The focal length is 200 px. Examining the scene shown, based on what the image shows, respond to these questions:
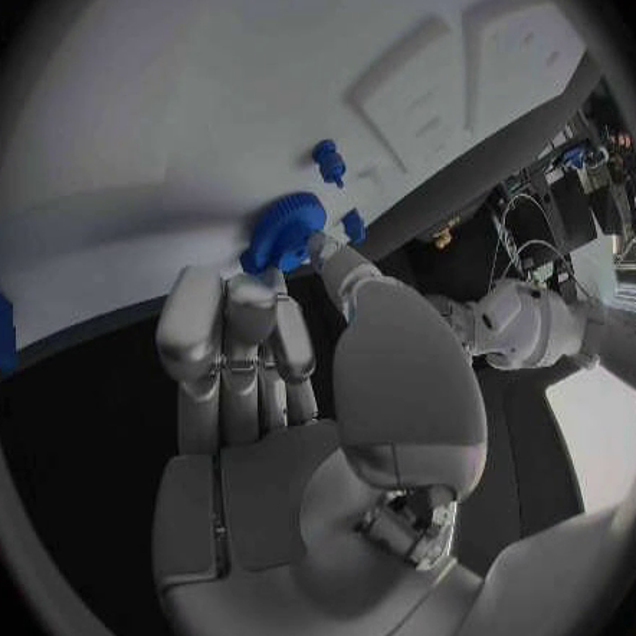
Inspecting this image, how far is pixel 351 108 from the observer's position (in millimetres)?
71

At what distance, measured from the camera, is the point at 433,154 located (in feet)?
0.44

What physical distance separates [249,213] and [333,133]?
6.5 centimetres

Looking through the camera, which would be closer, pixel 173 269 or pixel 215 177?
pixel 215 177

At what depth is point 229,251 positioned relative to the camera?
0.462ft

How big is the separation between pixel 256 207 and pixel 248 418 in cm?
9.8

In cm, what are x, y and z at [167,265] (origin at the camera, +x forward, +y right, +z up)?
(10.8, -10.3, 2.8)

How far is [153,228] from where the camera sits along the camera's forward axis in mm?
74

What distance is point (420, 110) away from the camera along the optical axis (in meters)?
0.08

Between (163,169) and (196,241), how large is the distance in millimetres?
56

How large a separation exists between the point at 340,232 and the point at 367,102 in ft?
0.52

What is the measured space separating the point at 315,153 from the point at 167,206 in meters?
0.08

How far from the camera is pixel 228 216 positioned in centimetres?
10.5

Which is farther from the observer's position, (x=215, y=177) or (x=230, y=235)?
(x=230, y=235)

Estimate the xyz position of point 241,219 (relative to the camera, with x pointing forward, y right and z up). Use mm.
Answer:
(114, -50, 51)

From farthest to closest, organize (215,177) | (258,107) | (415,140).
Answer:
(415,140)
(215,177)
(258,107)

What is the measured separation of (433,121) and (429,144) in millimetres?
29

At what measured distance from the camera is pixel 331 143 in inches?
3.41

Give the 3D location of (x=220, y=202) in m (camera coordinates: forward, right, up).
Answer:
(0.091, -0.053, 0.050)

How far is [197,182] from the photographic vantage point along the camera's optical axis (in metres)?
0.07

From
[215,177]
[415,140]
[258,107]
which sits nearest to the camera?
[258,107]

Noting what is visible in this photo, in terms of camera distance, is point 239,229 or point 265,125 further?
point 239,229

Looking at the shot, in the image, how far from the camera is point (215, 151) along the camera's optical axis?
0.06 metres
